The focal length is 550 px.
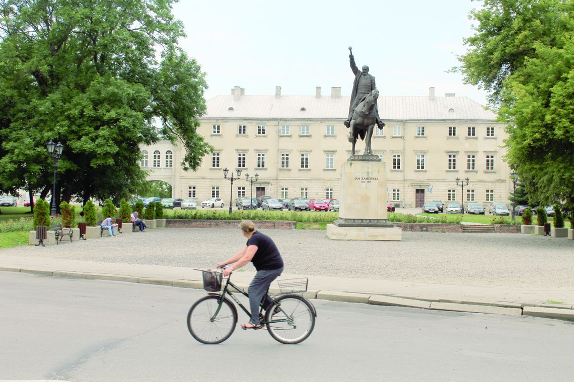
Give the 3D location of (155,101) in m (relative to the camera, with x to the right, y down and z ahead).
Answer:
(-8.81, -6.03, 37.12)

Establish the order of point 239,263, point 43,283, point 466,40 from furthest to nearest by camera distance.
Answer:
point 466,40 → point 43,283 → point 239,263

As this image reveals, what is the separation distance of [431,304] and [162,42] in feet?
101

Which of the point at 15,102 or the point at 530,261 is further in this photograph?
the point at 15,102

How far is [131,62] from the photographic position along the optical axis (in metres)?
35.4

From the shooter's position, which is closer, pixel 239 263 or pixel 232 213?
pixel 239 263

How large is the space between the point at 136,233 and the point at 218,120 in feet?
165

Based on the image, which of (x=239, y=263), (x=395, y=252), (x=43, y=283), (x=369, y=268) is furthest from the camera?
(x=395, y=252)

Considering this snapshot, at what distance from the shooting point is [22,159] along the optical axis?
31641mm

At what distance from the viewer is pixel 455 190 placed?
247ft

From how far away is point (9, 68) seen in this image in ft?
110

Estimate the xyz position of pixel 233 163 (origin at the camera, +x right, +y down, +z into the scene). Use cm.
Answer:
(-742, -390, 7725)

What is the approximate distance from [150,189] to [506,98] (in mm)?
27954

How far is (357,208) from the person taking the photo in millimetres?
24125

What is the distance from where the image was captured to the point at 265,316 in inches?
284

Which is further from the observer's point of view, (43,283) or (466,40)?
(466,40)

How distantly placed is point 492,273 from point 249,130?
64.5 m

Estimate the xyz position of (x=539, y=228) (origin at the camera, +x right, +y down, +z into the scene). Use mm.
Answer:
(15195, 2292, 33344)

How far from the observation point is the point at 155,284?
12.5 metres

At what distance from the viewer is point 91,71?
34.5m

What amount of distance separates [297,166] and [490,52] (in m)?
46.7

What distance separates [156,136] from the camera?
37.2 m

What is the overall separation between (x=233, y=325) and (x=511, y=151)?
2044cm
